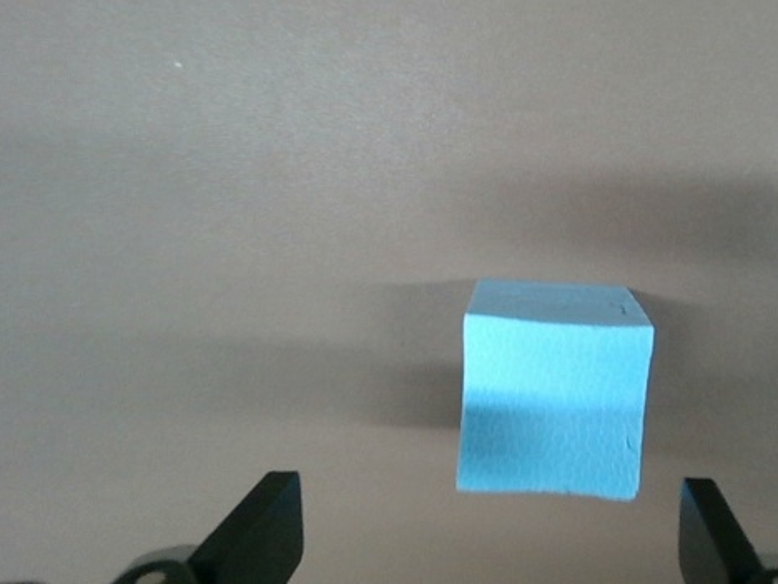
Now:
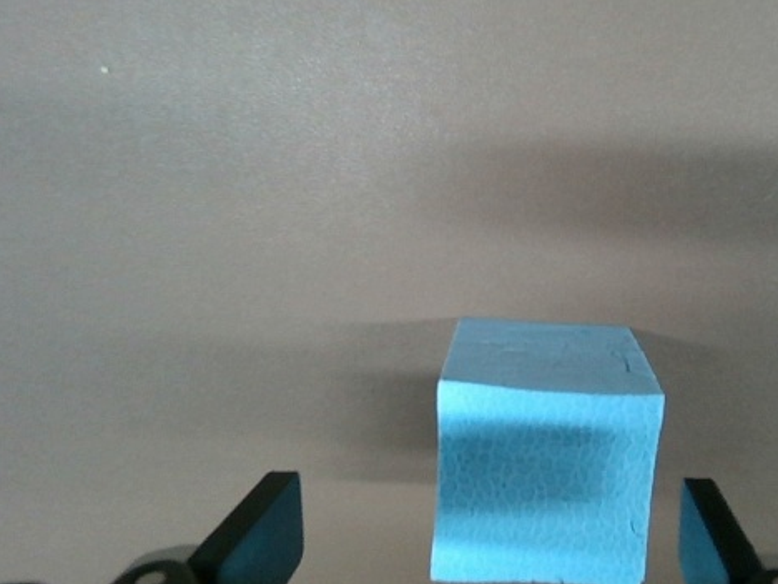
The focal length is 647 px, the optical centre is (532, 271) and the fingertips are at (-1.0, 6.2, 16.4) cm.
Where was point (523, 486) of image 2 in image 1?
[536, 405]
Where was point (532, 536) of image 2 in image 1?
[543, 450]
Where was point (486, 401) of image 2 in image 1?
[504, 332]
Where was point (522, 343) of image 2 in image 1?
[534, 295]
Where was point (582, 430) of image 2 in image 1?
[584, 356]
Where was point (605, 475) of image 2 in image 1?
[605, 395]
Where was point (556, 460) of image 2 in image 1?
[563, 382]
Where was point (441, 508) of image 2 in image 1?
[466, 427]
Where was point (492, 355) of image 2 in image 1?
[508, 301]
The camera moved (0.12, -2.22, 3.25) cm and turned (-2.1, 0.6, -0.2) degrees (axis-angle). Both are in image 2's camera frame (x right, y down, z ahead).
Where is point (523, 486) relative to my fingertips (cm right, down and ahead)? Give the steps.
Same point in image 1: (536, 405)
Lens distortion: small
Corrected for the turn = (536, 405) rotated by (2.1, -0.6, 0.2) degrees = (529, 380)
Shift in y = 380 - 486 = -106 px
Pixels from centre = 380 - 271 = 109 px
Depth = (focal length * move down - pixels from centre * move ahead) / shift = (647 * (-2.22) - 109 * 3.25) / (-106) = (-1436.34 - 354.25) / (-106) = -1790.59 / (-106) = 16.9 cm
Right of the camera = (x - centre x) * depth / focal length = (523 - 532) * 16.9 / 647 = -0.2 cm
Down from the camera = (y - centre y) * depth / focal length = (486 - 271) * 16.9 / 647 = 5.6 cm
Offset = (right, down, depth) - fingertips = (-0.2, 5.6, 16.9) - (-1.0, 6.2, 16.4) = (0.8, -0.6, 0.5) cm
Between the fingers? maybe
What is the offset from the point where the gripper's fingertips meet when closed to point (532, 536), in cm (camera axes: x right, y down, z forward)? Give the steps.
Same point in image 1: (543, 450)
Lens distortion: small
Corrected for the turn = (543, 450) rotated by (2.1, -0.6, 0.2) degrees = (536, 425)
Shift in y = 425 - 536 = -111 px
Pixels from centre = 425 - 271 = 154 px
Depth = (focal length * move down - pixels from centre * move ahead) / shift = (647 * (-2.22) - 154 * 3.25) / (-111) = (-1436.34 - 500.5) / (-111) = -1936.84 / (-111) = 17.4 cm
Right of the camera = (x - centre x) * depth / focal length = (532 - 532) * 17.4 / 647 = 0.0 cm
Down from the camera = (y - centre y) * depth / focal length = (536 - 271) * 17.4 / 647 = 7.1 cm
Offset = (right, down, depth) - fingertips = (0.0, 7.1, 17.4) - (-1.0, 6.2, 16.4) = (1.0, 0.9, 1.0) cm
Between the fingers? maybe
